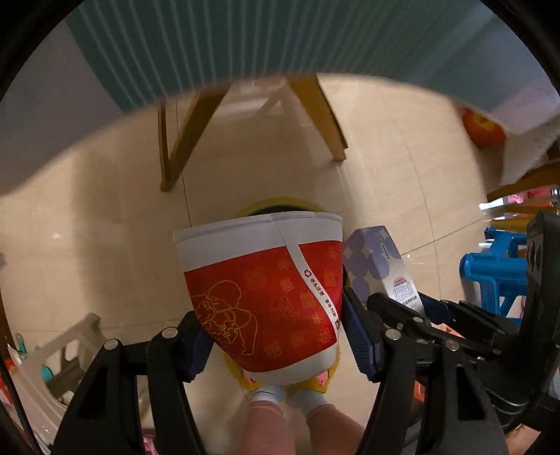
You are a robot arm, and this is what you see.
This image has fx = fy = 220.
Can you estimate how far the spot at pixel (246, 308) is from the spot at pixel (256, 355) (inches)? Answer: Around 0.9 in, point to point.
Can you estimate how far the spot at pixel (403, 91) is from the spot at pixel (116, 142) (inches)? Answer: Around 46.2 in, point to point.
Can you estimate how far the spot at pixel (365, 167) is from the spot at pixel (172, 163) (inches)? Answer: Around 21.6 in, point to point.
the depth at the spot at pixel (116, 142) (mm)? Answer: Looks like 530 mm.
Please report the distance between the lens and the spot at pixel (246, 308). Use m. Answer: I'd estimate 0.079 m.
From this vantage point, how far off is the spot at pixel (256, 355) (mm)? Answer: The depth is 80 mm.
